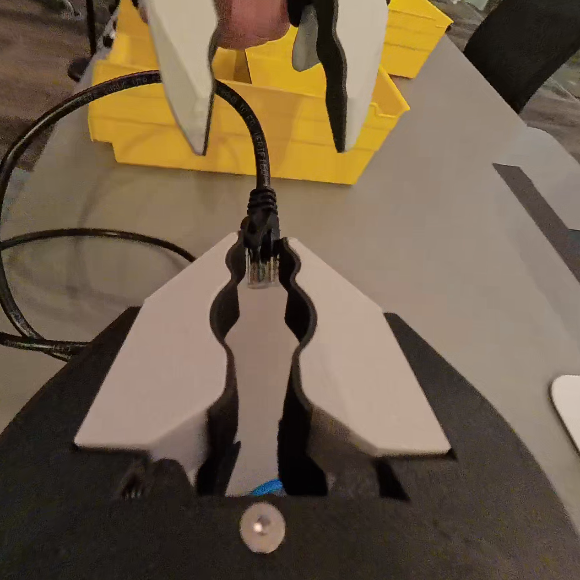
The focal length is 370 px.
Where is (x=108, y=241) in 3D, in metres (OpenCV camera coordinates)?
(-0.158, -0.043, 0.303)

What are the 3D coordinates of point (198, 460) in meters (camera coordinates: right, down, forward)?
(-0.019, 0.033, 0.073)

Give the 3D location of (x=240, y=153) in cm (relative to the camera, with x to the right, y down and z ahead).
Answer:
(-5.4, -14.1, 36.9)

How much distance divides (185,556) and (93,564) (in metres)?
0.011

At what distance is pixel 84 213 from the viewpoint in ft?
1.024

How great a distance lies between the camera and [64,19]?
193.0 cm

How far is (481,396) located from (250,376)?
0.206m

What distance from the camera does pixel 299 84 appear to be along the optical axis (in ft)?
1.633

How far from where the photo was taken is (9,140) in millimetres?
1286

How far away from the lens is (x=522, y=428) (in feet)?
0.994

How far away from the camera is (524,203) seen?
515 mm

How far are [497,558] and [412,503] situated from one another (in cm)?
1.2

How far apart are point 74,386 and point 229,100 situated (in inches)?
5.68

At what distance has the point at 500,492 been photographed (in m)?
0.062

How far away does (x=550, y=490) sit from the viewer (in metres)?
0.063

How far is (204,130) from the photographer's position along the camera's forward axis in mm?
132

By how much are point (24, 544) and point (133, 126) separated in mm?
349
